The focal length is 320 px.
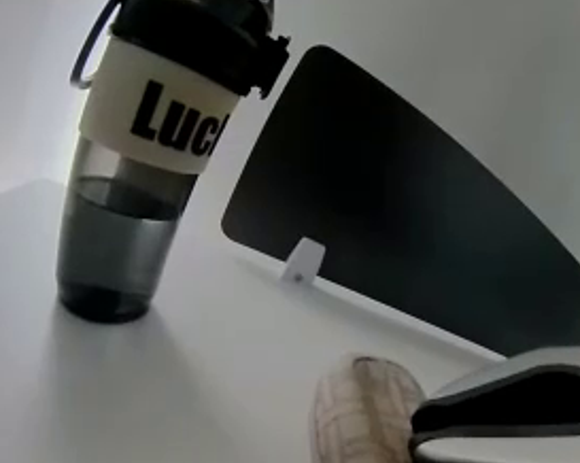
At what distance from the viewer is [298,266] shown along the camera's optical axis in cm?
41.6

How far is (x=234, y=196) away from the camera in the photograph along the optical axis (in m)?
0.40

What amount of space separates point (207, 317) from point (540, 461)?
0.842 ft

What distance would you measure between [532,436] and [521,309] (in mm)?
507

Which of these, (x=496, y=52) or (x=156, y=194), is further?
(x=496, y=52)

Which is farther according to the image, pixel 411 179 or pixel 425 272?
pixel 425 272

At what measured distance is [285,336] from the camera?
0.29m

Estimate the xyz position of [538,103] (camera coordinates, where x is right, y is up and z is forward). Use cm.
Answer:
(48.9, 31.7, 56.9)

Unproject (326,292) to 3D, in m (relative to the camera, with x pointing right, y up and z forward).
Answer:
(0.047, -0.082, 0.441)

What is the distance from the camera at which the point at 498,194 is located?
1.331ft

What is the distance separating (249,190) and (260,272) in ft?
0.32

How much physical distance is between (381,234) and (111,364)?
33.4 centimetres

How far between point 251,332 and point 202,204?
1.034 ft

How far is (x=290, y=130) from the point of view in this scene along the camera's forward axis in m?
0.38

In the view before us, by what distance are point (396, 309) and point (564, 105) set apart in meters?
0.62

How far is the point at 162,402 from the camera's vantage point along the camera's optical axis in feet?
0.56

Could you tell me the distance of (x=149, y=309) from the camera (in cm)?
25.2

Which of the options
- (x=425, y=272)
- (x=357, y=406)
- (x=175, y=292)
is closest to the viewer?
(x=357, y=406)

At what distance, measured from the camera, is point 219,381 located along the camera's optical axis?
0.672 feet

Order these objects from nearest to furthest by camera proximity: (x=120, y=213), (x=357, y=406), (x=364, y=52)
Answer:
(x=357, y=406) → (x=120, y=213) → (x=364, y=52)

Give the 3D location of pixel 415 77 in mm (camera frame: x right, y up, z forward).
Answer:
(199, 283, 550)

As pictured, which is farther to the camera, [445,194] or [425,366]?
[445,194]

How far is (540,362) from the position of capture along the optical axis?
0.12 meters
